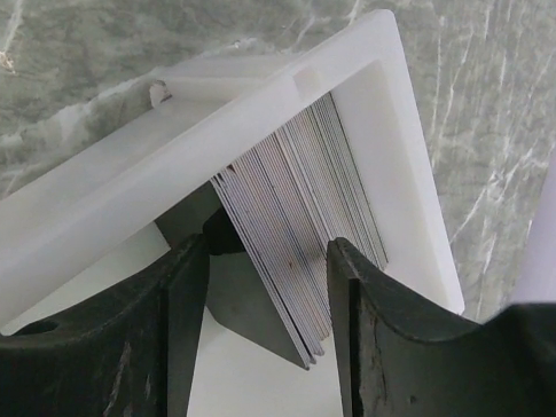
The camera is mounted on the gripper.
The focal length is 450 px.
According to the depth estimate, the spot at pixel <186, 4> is 16.2 cm from the camera.
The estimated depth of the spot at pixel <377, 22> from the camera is 11.5 cm.
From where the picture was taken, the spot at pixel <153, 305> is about 9.4 cm away.
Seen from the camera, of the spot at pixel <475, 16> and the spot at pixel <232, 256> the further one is the spot at pixel <475, 16>.
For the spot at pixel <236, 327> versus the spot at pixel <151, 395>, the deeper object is the spot at pixel <236, 327>.
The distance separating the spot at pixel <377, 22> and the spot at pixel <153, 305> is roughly 8.8 cm.
